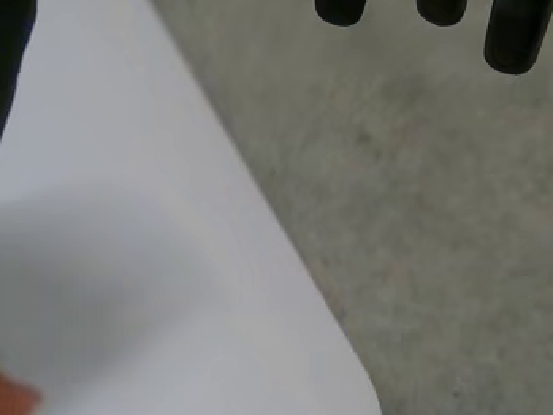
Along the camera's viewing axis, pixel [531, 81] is 0.501 meters out.
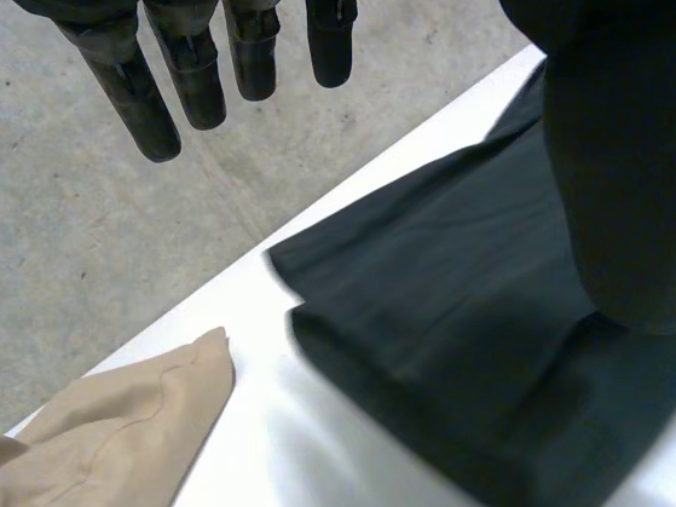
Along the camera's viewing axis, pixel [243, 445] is 0.264 meters out.
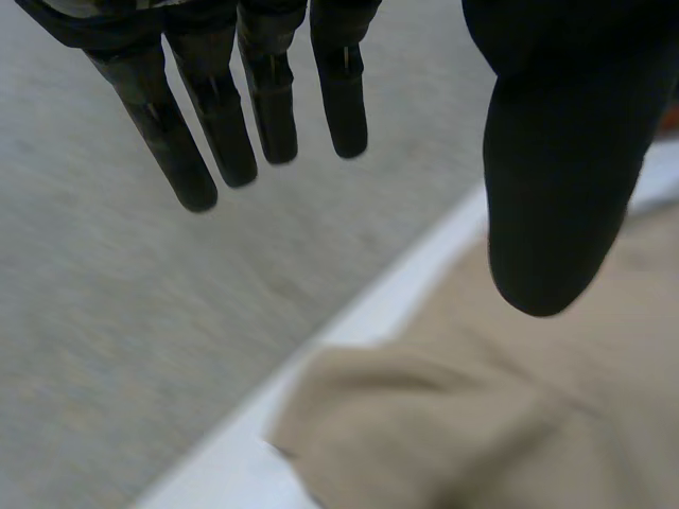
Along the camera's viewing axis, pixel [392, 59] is 0.808 meters out.
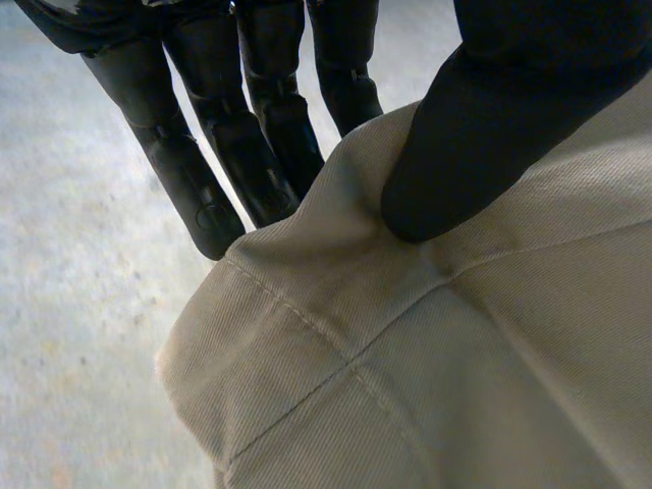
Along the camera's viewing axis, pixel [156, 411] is 0.634 meters out.
